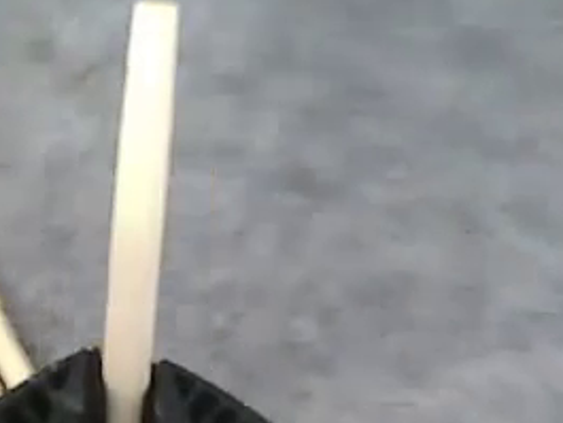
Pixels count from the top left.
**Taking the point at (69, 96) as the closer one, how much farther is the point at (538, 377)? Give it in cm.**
Approximately 4.4 centimeters

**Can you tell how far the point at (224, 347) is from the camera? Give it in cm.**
Approximately 21.7 centimeters

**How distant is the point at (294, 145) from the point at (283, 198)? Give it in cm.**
Approximately 1.2 centimeters

